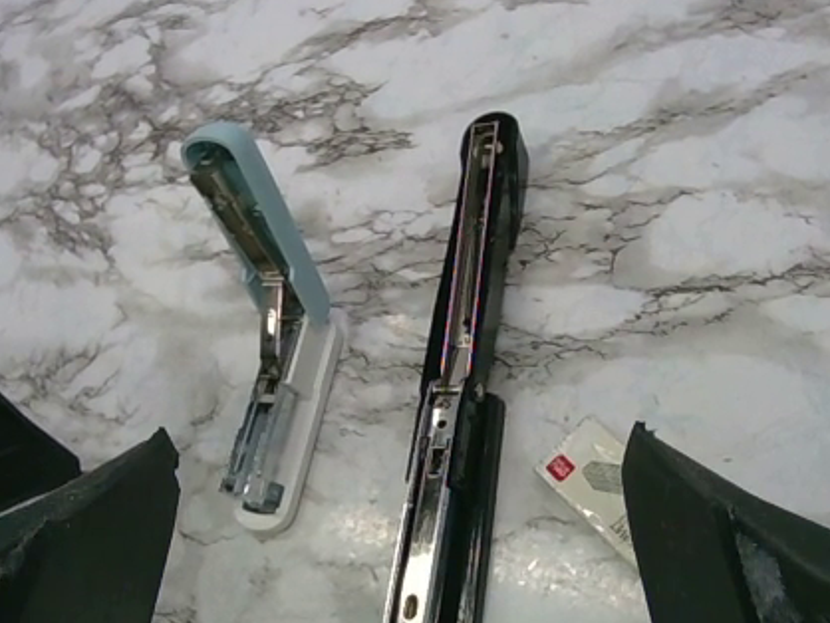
Prompt: Measure how far the stapler at [302, 332] is from the gripper's fingertips. Round it.
Response: approximately 22 centimeters

